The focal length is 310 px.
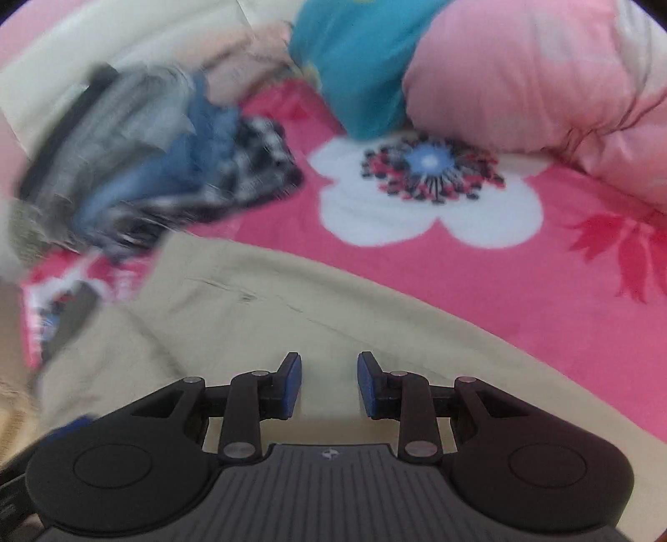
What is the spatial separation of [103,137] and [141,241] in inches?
5.69

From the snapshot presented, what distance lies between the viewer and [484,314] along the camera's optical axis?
0.593 feet

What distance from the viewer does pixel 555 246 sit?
0.194m

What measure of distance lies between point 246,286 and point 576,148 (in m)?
0.311

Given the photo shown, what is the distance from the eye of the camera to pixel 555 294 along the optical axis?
0.176 meters

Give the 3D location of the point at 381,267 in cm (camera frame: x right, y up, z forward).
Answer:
(3.5, 1.4, 21.8)

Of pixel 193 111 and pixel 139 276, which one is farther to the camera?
pixel 193 111

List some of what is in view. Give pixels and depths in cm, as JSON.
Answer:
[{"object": "pink floral blanket", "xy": [521, 292], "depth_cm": 18.3}]

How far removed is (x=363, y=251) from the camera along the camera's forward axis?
0.751ft

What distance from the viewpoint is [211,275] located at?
0.223 m

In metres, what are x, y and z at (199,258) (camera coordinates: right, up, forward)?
(-0.103, 0.023, 0.232)

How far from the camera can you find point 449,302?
191 millimetres

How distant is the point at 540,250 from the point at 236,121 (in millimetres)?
379

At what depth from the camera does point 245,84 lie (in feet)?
1.458

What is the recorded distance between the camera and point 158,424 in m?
0.060

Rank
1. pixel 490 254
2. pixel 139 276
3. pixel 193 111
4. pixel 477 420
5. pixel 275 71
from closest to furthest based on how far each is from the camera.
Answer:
pixel 477 420
pixel 490 254
pixel 139 276
pixel 193 111
pixel 275 71

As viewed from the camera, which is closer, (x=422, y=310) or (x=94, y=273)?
(x=422, y=310)

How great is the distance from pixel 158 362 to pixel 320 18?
0.394 metres
